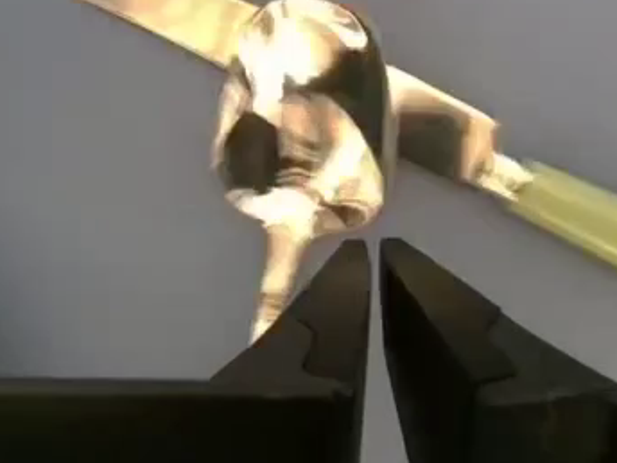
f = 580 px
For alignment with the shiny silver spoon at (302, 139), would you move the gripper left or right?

left

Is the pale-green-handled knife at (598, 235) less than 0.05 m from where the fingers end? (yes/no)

no

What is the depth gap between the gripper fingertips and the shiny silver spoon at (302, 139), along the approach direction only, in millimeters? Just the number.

18

